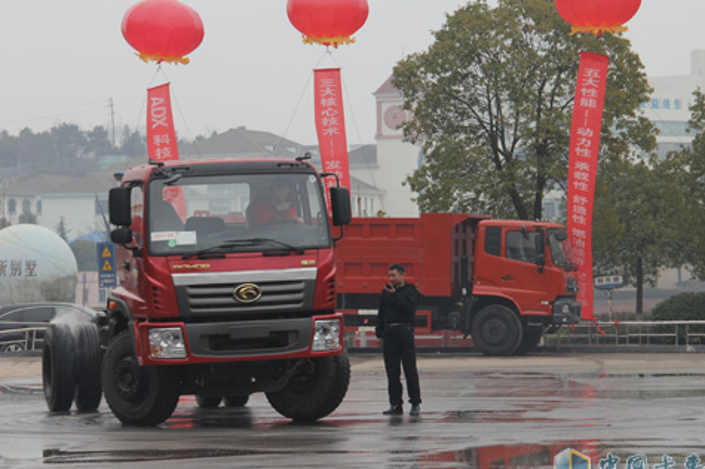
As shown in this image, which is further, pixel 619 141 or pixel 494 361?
pixel 619 141

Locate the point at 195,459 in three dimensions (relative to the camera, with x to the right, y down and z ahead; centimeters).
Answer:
(-127, 182, 1117)

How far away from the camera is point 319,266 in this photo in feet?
45.6

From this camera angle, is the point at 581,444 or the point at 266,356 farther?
the point at 266,356

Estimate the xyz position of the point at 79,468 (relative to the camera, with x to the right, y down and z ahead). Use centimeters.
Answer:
(-211, 181, 1065)

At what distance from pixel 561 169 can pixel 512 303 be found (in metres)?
11.9

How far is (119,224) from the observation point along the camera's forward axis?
14.3 m

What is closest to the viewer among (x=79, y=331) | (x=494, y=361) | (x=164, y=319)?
(x=164, y=319)

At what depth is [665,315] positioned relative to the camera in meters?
35.6

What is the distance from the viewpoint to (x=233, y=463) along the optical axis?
10796 millimetres

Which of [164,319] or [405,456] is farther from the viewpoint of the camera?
[164,319]

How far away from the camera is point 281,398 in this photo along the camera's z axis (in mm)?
15175

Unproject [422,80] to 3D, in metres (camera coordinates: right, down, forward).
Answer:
(2.17, -4.79, 43.22)

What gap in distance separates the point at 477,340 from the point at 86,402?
1536 cm

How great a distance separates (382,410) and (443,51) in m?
27.0

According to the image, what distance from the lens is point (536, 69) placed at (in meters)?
42.3

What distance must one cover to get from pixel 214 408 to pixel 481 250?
46.1ft

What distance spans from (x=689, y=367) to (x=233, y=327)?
43.1 ft

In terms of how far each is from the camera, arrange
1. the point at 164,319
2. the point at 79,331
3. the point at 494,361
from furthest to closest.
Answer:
the point at 494,361
the point at 79,331
the point at 164,319

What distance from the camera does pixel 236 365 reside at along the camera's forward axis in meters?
14.1

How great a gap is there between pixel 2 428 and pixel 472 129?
29.9m

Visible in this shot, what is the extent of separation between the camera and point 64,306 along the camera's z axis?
39818mm

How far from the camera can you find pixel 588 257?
32776 millimetres
